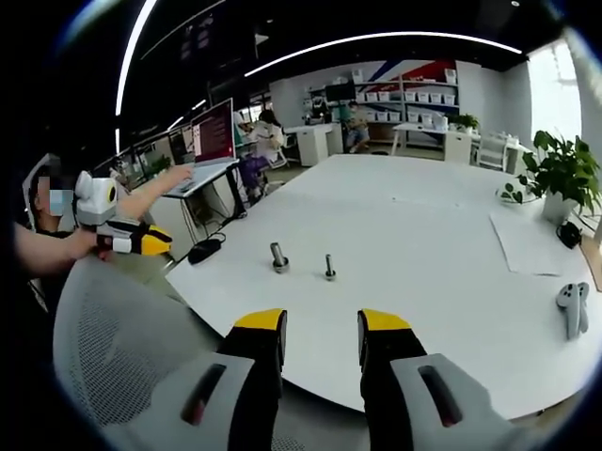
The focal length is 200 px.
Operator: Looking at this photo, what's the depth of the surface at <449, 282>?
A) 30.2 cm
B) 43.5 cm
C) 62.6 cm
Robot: A
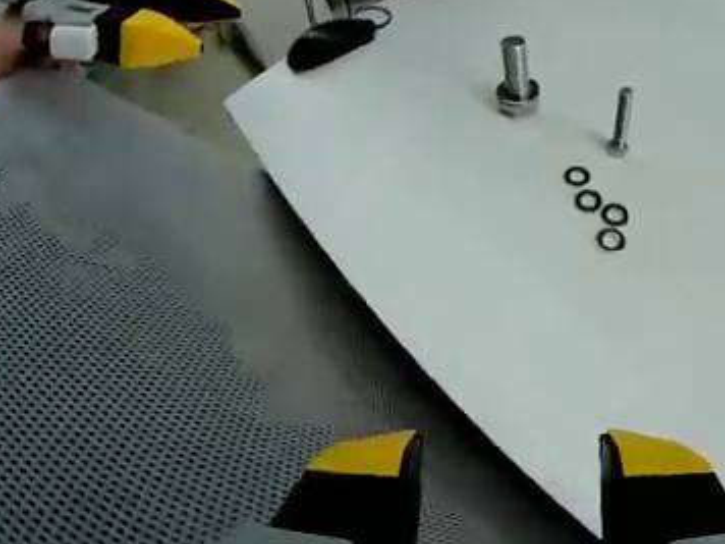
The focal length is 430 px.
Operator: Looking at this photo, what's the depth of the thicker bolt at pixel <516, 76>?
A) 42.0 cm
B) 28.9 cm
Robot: B
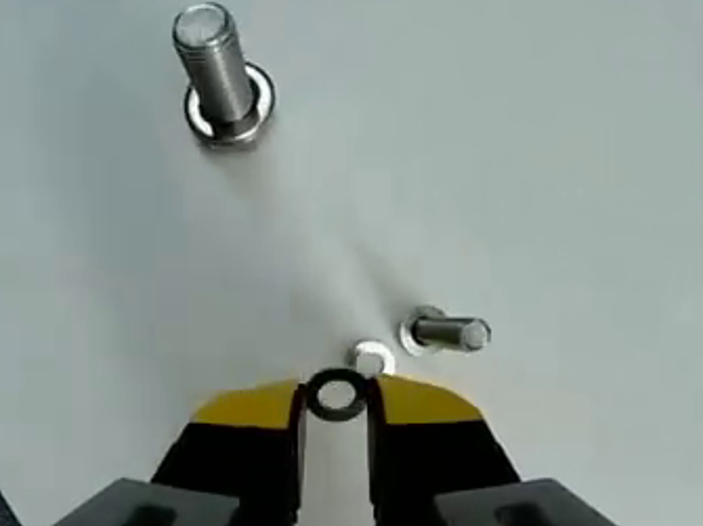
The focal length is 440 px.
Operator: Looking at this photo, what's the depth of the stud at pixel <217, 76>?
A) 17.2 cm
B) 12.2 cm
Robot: B
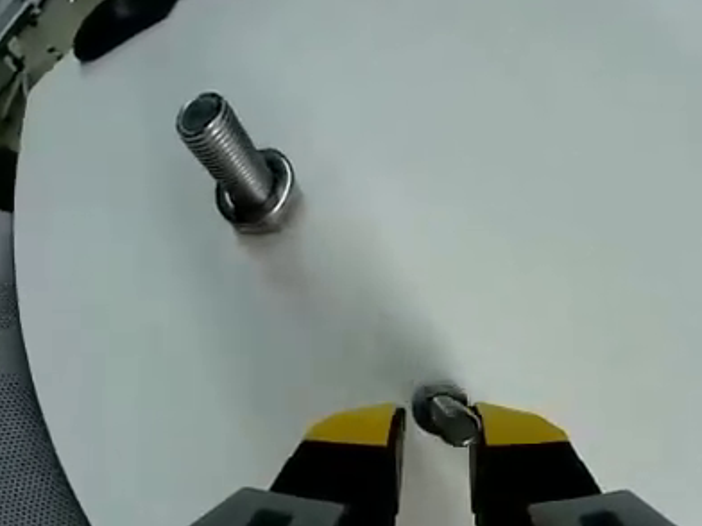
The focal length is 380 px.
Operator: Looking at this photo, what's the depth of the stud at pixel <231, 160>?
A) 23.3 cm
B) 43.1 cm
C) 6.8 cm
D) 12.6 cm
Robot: D
